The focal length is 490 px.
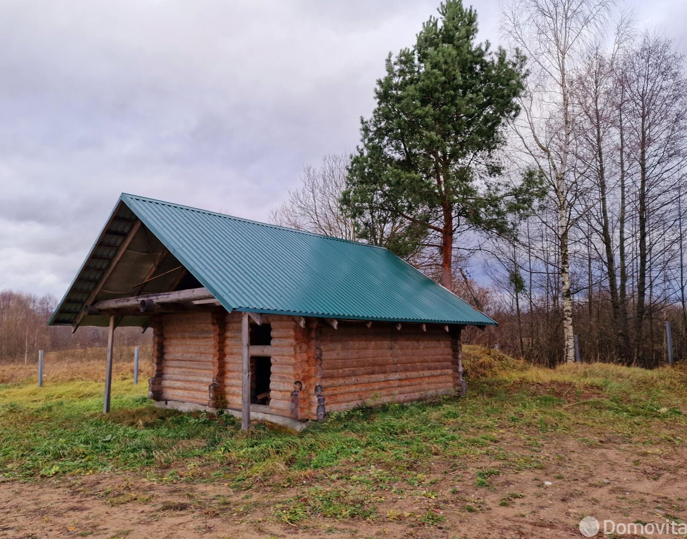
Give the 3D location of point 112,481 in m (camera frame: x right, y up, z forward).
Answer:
(-3.96, -3.64, 8.34)

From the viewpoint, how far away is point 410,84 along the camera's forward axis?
21.9m

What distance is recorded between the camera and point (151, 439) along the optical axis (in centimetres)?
1081

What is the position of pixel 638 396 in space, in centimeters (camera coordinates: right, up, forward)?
(913, -394, 1501)

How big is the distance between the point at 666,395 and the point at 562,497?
36.7 ft

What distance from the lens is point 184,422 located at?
43.2 feet

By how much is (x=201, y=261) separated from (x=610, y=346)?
21.9 m

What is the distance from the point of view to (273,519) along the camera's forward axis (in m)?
6.22

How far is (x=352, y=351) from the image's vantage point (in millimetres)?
12890

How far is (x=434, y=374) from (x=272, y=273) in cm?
665

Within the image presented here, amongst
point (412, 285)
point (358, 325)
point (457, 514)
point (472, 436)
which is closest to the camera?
point (457, 514)

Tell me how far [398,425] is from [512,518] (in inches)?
201

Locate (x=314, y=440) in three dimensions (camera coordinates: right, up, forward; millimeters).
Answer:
(-588, -3468, 9845)

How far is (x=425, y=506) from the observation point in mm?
6537

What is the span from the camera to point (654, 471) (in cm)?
811

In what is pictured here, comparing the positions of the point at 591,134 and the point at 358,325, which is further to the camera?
the point at 591,134

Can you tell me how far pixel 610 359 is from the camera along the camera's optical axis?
24.0 meters

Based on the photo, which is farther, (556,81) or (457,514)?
(556,81)

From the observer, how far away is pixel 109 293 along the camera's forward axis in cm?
1491

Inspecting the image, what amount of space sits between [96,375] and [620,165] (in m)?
30.1

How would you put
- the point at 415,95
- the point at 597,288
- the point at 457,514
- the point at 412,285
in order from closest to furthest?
1. the point at 457,514
2. the point at 412,285
3. the point at 415,95
4. the point at 597,288

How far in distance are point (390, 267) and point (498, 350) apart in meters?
9.32

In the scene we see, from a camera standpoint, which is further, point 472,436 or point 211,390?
point 211,390
